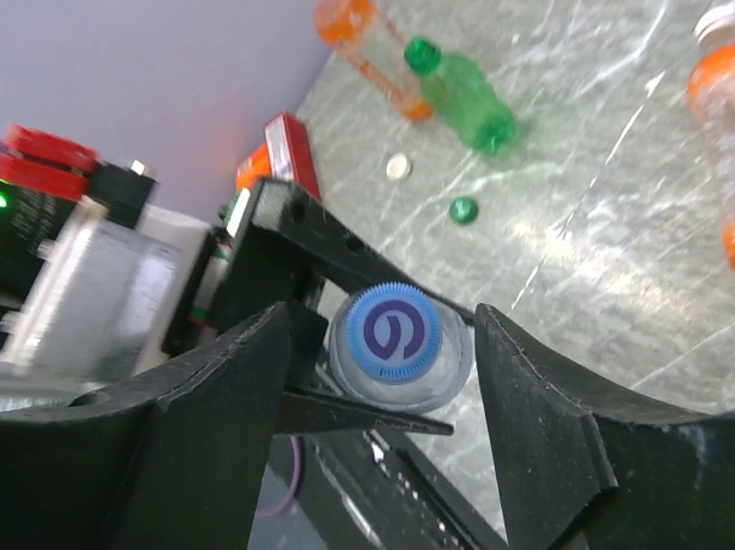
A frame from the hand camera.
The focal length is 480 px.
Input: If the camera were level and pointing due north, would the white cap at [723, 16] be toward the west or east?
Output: east
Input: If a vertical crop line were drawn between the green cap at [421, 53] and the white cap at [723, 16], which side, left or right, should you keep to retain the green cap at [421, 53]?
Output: left
